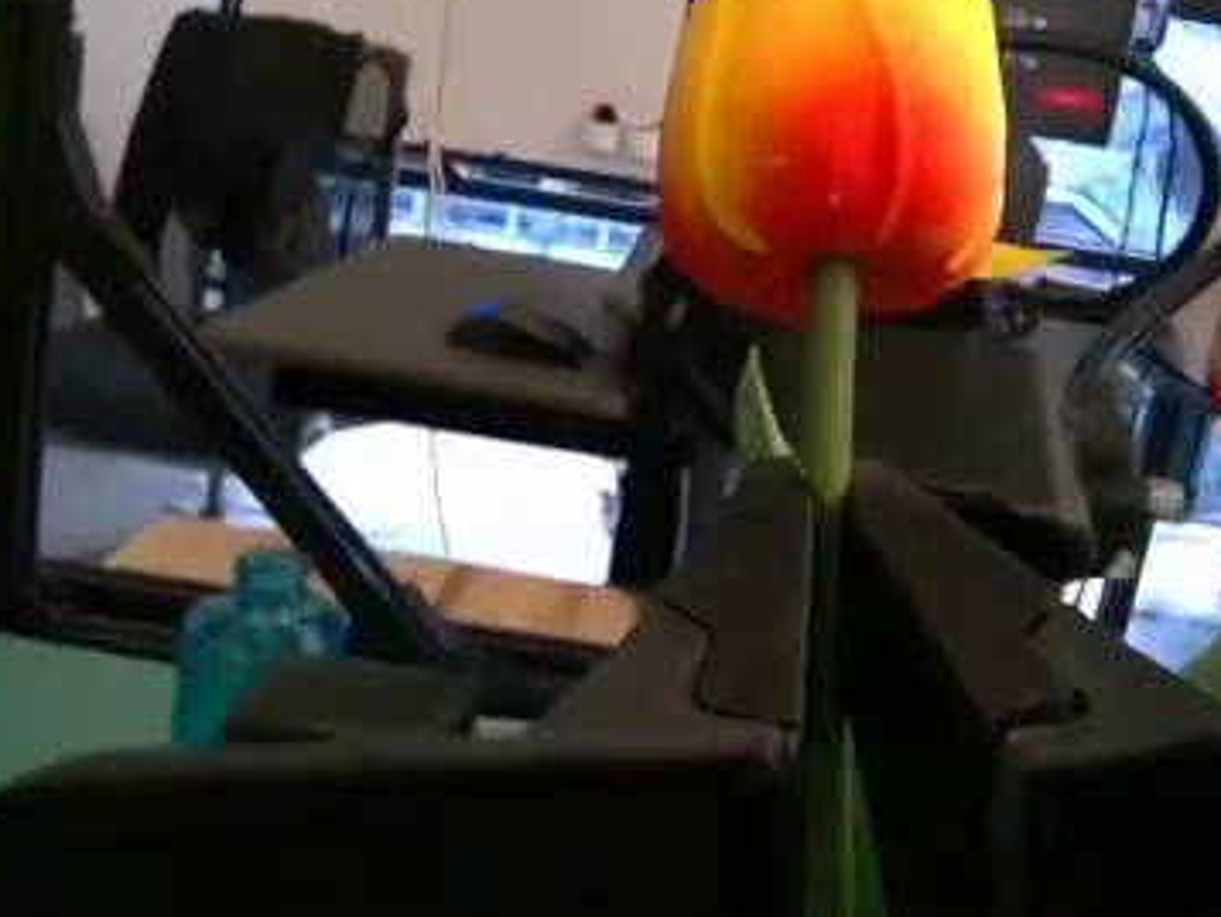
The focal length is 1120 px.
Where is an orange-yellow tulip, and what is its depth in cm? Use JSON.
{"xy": [836, 111], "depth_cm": 9.7}
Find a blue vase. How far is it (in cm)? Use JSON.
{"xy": [265, 624], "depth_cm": 42.4}
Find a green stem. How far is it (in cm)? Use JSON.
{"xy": [829, 367], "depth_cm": 10.1}
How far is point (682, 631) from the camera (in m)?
0.07
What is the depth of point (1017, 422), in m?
0.17
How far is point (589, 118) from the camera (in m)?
2.99
